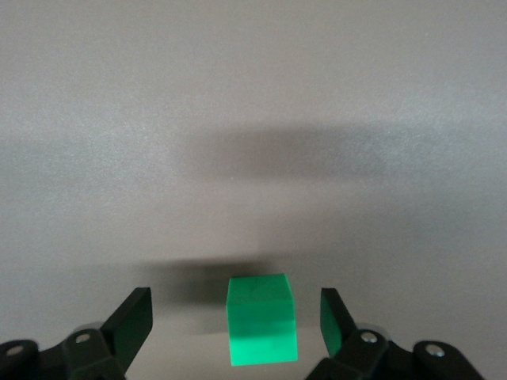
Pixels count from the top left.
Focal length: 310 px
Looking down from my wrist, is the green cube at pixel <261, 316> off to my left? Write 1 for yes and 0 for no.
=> 0
